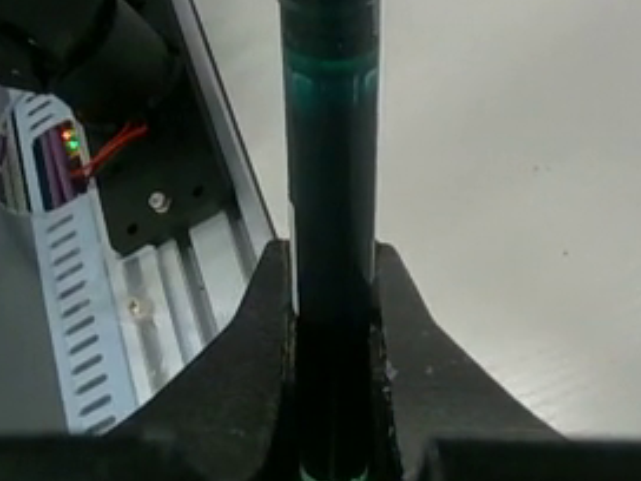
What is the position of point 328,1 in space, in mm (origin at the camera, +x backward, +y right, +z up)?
(-89, 1, 24)

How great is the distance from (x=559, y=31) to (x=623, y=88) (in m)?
0.045

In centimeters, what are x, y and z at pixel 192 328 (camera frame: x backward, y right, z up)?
(-45.2, -6.1, -4.1)

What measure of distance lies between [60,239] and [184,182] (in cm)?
8.4

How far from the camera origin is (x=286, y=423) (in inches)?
3.27

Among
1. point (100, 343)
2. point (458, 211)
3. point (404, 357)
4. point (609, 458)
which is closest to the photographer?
point (609, 458)

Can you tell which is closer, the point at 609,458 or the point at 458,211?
the point at 609,458

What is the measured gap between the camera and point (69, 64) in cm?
43.5

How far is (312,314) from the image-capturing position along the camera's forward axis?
112mm

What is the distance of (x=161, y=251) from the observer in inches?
18.69

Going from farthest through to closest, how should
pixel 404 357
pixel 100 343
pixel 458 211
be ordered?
pixel 100 343, pixel 458 211, pixel 404 357

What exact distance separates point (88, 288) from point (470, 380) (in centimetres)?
41.6

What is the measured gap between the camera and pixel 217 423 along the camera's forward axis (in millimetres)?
83

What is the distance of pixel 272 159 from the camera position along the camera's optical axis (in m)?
0.469

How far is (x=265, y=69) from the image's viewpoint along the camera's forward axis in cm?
49.2

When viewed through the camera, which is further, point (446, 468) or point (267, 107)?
point (267, 107)

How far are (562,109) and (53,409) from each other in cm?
28.5

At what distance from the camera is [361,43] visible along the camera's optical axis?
92mm

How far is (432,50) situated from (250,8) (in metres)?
0.120

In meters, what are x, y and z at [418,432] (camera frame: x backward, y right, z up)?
(-0.079, 0.008, -0.016)

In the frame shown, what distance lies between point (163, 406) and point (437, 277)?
32.6 cm

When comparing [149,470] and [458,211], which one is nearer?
[149,470]

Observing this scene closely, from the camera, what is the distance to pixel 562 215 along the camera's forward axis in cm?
39.3
